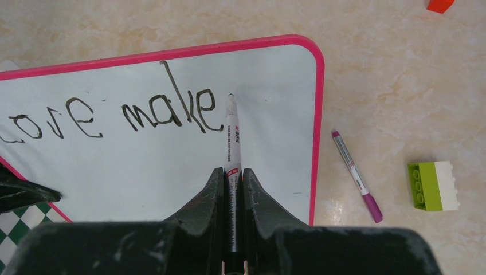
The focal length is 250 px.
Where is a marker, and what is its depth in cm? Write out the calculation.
Pixel: (373, 208)
Edge pixels: (334, 131), (380, 221)
Size in the image = sqrt((380 - 334)**2 + (221 - 131)**2) = 101 px
True size ~ 14.1 cm
Depth = focal length * true size / size in the image = 250 * 14.1 / 101 = 34.9 cm
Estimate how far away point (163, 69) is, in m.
0.200
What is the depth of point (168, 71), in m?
0.200
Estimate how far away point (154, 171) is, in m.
0.281
